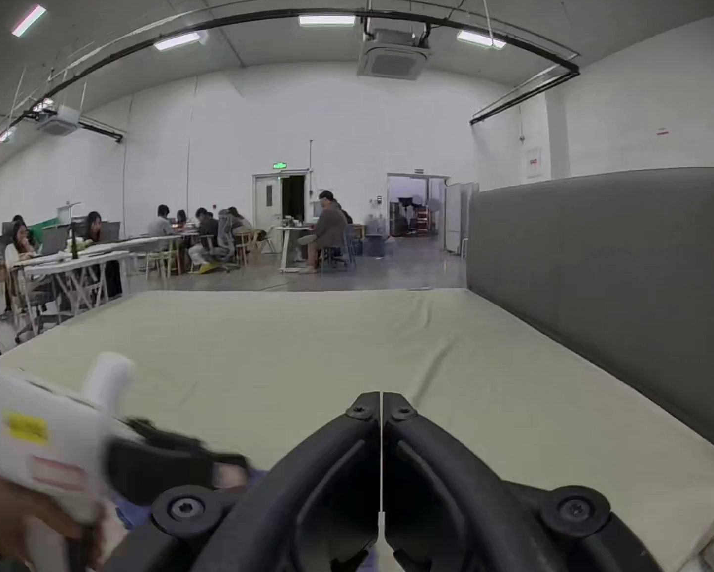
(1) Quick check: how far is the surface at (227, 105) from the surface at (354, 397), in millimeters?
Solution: I'd say 8204 millimeters.
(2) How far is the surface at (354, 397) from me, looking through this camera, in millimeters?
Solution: 558 millimeters.
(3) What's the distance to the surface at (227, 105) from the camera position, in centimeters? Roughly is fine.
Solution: That's 601 centimeters.
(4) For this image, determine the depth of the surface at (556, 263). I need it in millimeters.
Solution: Close to 690 millimeters.
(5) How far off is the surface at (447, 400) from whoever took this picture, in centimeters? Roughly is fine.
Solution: It's 52 centimeters away.
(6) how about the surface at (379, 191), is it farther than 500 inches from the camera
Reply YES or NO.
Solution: NO
